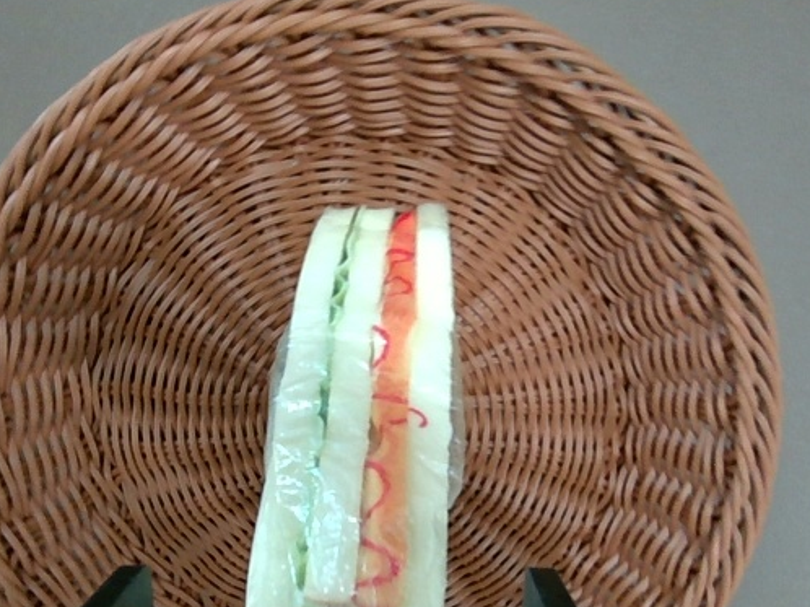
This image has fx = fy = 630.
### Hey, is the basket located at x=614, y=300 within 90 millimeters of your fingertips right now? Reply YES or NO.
NO

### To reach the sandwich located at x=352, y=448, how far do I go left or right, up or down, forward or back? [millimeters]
2 millimeters to the right, 31 millimeters up, 12 millimeters forward

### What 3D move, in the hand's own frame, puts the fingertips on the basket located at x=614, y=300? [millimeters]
101 millimeters to the right, 67 millimeters up, 96 millimeters forward

